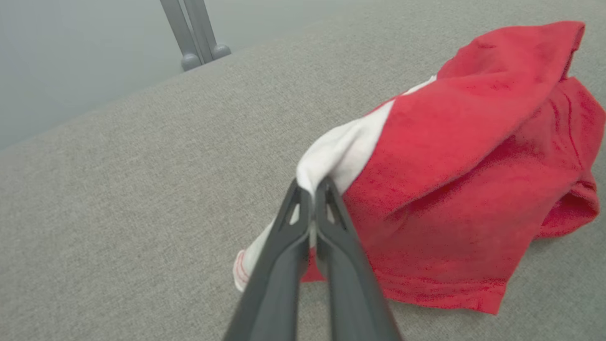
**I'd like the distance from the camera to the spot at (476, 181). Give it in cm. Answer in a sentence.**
From the viewpoint of this photo, the spot at (476, 181) is 12.8 cm away.

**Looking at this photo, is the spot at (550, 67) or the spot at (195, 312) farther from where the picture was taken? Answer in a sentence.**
Comparing how far the spot at (550, 67) and the spot at (195, 312) are from the camera, the farther is the spot at (195, 312).

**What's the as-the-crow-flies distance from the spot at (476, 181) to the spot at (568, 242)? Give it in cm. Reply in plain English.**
Straight-line distance, the spot at (476, 181) to the spot at (568, 242): 14.3 cm.

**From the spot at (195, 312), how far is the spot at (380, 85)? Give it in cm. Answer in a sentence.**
The estimated distance from the spot at (380, 85) to the spot at (195, 312) is 26.0 cm.

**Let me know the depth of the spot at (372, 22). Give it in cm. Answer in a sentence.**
The depth of the spot at (372, 22) is 41.3 cm.

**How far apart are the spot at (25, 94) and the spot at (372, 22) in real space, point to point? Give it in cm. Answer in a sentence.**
The spot at (372, 22) lies at a distance from the spot at (25, 94) of about 59.7 cm.

